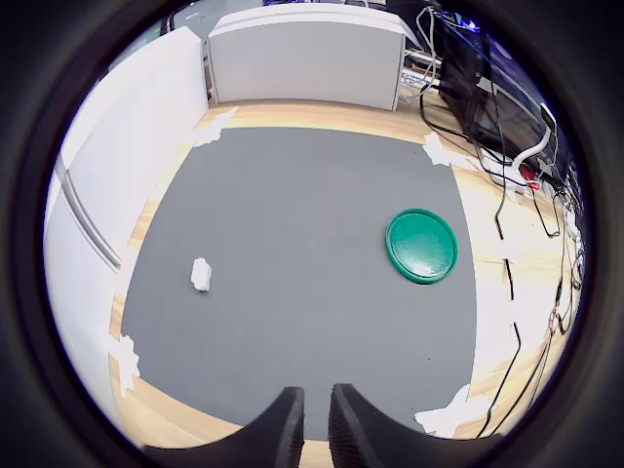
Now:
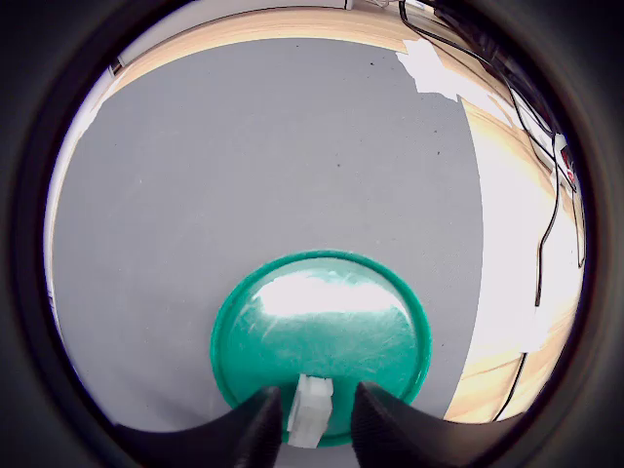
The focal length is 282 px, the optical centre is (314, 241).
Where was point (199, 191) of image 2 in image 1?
[367, 194]
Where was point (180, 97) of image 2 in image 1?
[337, 155]
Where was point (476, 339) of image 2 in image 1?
[472, 245]
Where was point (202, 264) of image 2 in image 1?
[375, 216]
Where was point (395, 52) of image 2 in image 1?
[421, 145]
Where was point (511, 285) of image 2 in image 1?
[481, 229]
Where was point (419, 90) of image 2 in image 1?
[433, 163]
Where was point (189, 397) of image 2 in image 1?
[369, 272]
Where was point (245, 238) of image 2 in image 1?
[390, 209]
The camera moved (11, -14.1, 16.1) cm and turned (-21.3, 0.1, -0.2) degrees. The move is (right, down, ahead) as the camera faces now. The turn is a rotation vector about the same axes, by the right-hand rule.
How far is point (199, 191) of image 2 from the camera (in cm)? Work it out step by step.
Match in image 1: (367, 194)
Lens distortion: too large to triangulate
Estimated depth ≈ 10.9 cm
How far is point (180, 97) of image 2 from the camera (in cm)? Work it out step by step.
Match in image 1: (337, 155)
Lens distortion: too large to triangulate
Estimated depth ≈ 12.0 cm
